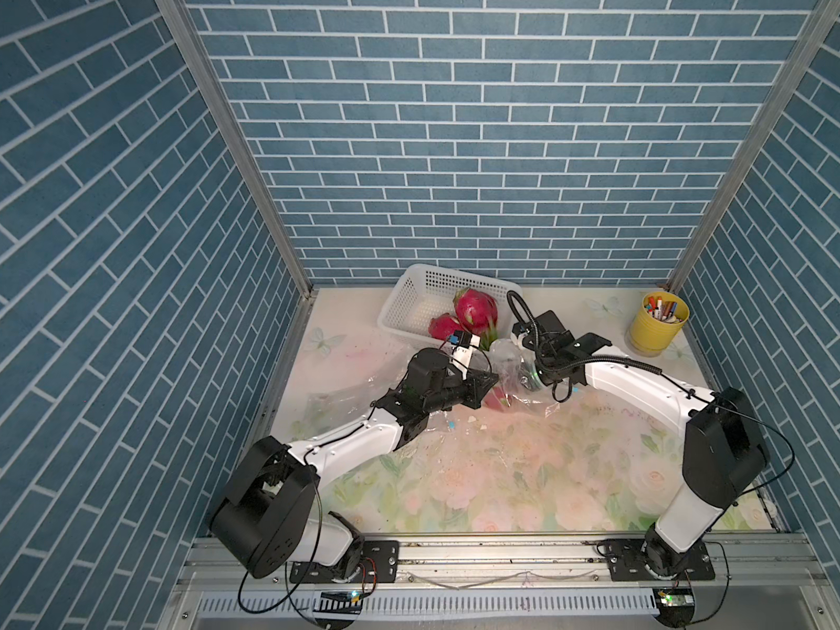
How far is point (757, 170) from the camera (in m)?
0.92
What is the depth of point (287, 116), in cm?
87.1
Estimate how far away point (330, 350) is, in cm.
108.2
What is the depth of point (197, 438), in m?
0.78
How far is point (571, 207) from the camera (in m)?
1.05
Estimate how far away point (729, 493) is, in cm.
46.4
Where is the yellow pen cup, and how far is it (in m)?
(659, 316), 1.028 m
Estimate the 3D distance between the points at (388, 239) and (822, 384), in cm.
106.0
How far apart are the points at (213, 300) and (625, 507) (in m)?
0.99
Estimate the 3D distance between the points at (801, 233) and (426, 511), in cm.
96.2
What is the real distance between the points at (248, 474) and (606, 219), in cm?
100.2
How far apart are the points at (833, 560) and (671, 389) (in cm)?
57.7
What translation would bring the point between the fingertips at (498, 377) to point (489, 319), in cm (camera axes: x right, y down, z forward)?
-1.3, -12.5, 17.3
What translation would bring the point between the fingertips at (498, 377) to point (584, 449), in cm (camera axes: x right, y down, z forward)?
20.5, 17.9, 8.0
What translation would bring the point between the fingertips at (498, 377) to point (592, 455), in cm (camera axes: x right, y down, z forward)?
22.2, 19.1, 7.0
